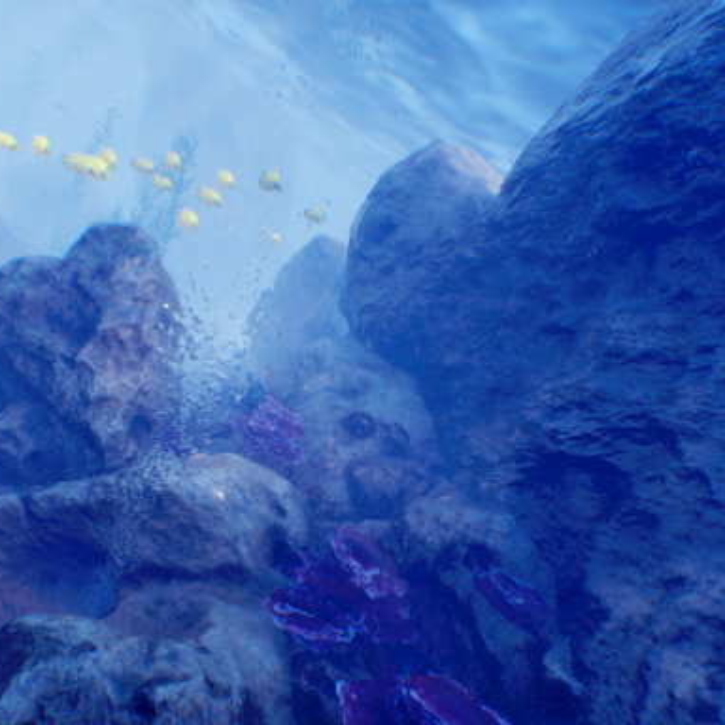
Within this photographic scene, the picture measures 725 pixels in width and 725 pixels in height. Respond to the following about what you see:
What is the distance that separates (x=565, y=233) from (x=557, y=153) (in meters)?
0.96

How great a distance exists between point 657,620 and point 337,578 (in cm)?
298

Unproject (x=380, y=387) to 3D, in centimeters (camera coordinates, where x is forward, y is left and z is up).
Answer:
(993, -28, -46)

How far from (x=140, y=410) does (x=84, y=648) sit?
4081mm

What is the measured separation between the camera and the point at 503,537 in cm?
683

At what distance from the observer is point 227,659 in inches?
183

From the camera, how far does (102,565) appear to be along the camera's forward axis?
20.9ft

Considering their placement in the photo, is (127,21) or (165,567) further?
(127,21)

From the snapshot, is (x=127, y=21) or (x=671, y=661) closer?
(x=671, y=661)

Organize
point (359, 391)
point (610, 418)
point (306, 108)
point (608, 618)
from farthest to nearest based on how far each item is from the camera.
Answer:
1. point (306, 108)
2. point (359, 391)
3. point (610, 418)
4. point (608, 618)

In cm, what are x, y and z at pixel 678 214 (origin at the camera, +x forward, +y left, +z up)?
(682, -333, 152)

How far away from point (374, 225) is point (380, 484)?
4886 mm

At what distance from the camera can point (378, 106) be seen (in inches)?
1140

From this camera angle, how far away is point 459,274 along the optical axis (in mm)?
9204

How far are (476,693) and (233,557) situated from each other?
2.85m

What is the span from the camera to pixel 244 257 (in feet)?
137

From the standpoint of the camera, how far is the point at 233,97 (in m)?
38.9

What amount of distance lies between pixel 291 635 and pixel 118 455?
313 centimetres

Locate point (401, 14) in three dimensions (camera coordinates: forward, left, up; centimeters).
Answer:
(1850, -103, 966)

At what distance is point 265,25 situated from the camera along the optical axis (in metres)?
25.7

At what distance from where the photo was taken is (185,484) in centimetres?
634

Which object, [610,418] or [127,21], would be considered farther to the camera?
[127,21]

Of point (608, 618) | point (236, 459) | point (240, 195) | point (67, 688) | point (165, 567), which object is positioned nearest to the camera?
point (67, 688)
